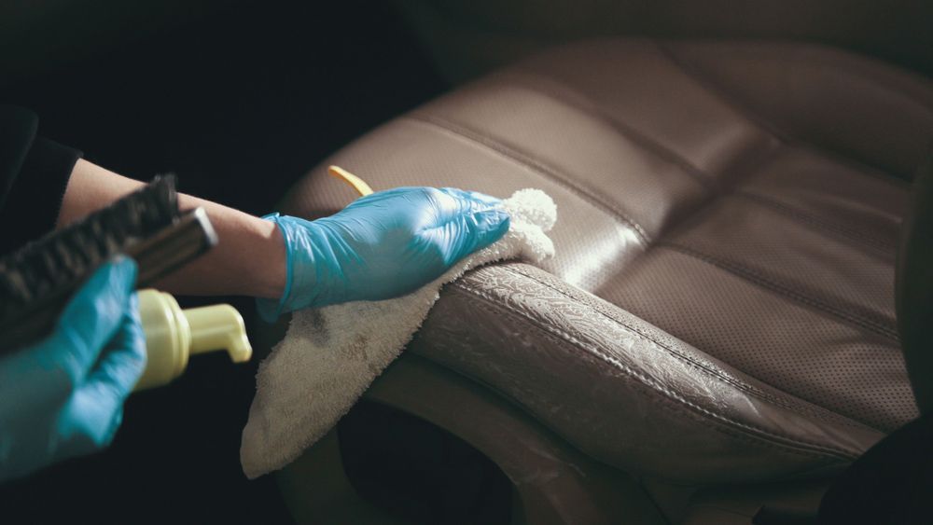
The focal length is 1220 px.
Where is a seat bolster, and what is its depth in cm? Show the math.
Pixel: (629, 382)
Edges: (435, 308), (845, 464)
Apparent size = √((845 − 435)² + (464 − 308)²) = 439 px
Physical size ≈ 31.6 cm
Depth = focal length × physical size ÷ apparent size = 1220 × 31.6 ÷ 439 = 87.8 cm
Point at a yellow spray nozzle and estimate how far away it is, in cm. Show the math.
Pixel: (186, 336)
Edges: (146, 340), (245, 328)
Apparent size = √((245 − 146)² + (340 − 328)²) = 100 px
Physical size ≈ 6.1 cm
Depth = focal length × physical size ÷ apparent size = 1220 × 6.1 ÷ 100 = 74.4 cm
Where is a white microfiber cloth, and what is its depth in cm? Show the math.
Pixel: (360, 349)
Edges: (240, 447), (550, 200)
Apparent size = √((550 − 240)² + (447 − 200)²) = 396 px
Physical size ≈ 31.1 cm
Depth = focal length × physical size ÷ apparent size = 1220 × 31.1 ÷ 396 = 95.8 cm
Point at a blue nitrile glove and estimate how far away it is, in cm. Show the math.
Pixel: (382, 245)
Edges: (257, 301), (501, 210)
Apparent size = √((501 − 257)² + (301 − 210)²) = 260 px
Physical size ≈ 20.3 cm
Depth = focal length × physical size ÷ apparent size = 1220 × 20.3 ÷ 260 = 95.3 cm
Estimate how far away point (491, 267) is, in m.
0.96
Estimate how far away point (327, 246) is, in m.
0.95
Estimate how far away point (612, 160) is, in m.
1.15
